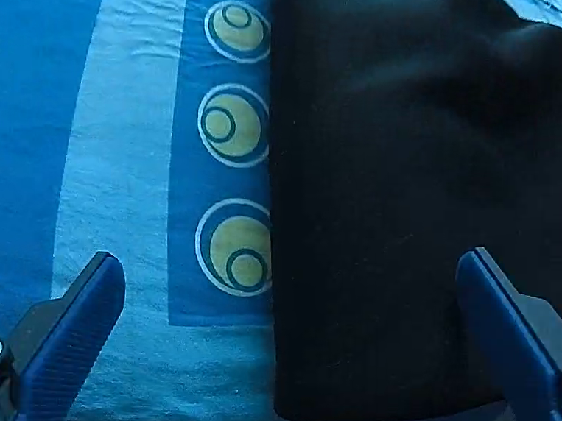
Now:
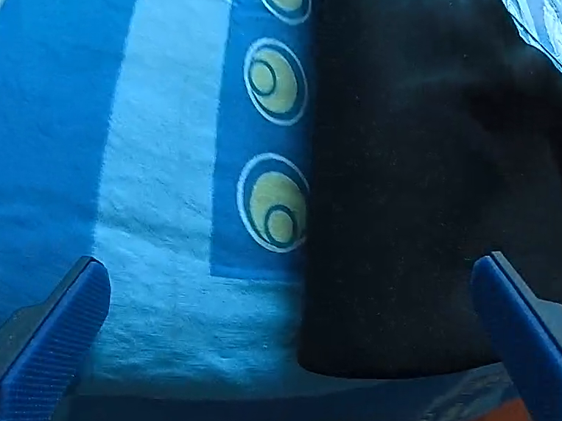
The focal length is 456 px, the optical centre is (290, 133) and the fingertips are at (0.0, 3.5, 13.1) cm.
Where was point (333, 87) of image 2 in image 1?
[286, 118]
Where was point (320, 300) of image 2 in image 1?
[285, 342]
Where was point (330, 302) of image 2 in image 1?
[304, 339]
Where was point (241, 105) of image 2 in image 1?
[195, 155]
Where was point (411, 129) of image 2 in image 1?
[368, 145]
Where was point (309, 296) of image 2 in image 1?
[277, 339]
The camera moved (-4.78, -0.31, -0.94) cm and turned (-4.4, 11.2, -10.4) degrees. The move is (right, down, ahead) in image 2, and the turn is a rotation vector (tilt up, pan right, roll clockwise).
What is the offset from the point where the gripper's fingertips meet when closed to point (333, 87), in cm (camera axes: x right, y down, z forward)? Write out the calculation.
In image 1: (286, 118)
Lens distortion: small
With the camera's turn undone = (286, 118) rotated by (4.4, -11.2, 10.4) degrees = (202, 73)
Disparity in x = 202 - 333 = -131 px
Pixels from centre = 202 - 290 = -88 px
Depth = (focal length * move right - pixels from centre * move ahead) / disparity = (456 * (-4.78) - (-88) * (-0.94)) / (-131) = (-2179.68 - 82.72) / (-131) = -2262.4 / (-131) = 17.3 cm
Right of the camera = (x - centre x) * depth / focal length = (333 - 290) * 17.3 / 456 = 1.6 cm
Down from the camera = (y - centre y) * depth / focal length = (87 - 133) * 17.3 / 456 = -1.7 cm
From the fingertips = (right, down, depth) - fingertips = (1.6, -1.7, 17.3) - (0.0, 3.5, 13.1) = (1.6, -5.2, 4.2) cm
If I closed now, would that point be between the fingertips? no
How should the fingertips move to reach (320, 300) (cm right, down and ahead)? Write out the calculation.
In image 1: (285, 342)
Lens distortion: noticeable, but triangulation still works here
With the camera's turn undone = (285, 342) rotated by (4.4, -11.2, 10.4) degrees = (162, 294)
Disparity in x = 162 - 320 = -158 px
Pixels from centre = 162 - 290 = -128 px
Depth = (focal length * move right - pixels from centre * move ahead) / disparity = (456 * (-4.78) - (-128) * (-0.94)) / (-158) = (-2179.68 - 120.32) / (-158) = -2300 / (-158) = 14.6 cm
Right of the camera: about 1.0 cm
Down from the camera: about 5.6 cm
From the fingertips = (right, down, depth) - fingertips = (1.0, 5.6, 14.6) - (0.0, 3.5, 13.1) = (1.0, 2.1, 1.5) cm
If I closed now, would that point be between the fingertips? no
